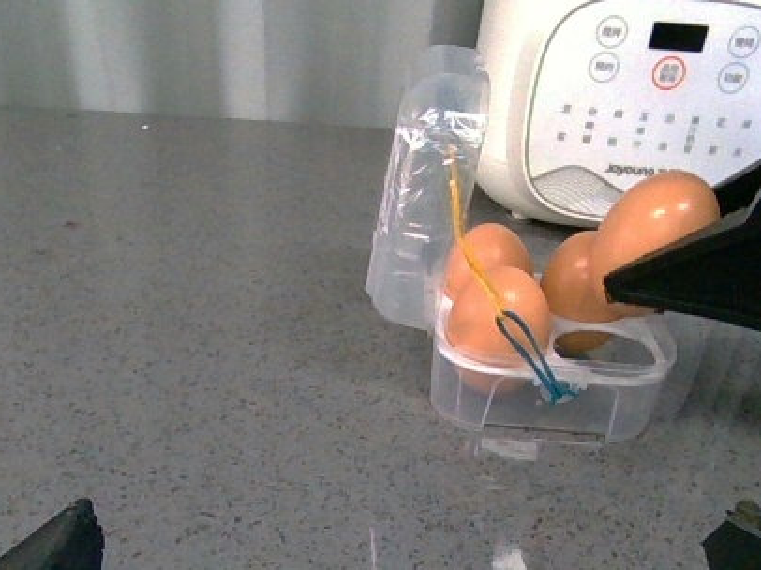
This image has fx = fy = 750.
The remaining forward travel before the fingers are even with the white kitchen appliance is 38.7cm.
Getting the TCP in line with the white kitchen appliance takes 16.5cm right and 1.0cm up.
